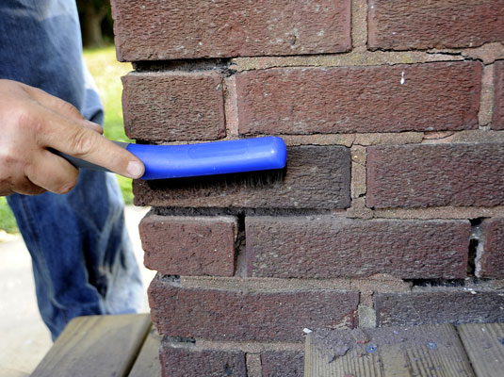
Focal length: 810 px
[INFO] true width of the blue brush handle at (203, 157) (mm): 24
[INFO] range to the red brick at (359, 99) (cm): 66.8
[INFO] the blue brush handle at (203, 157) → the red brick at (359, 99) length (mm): 136
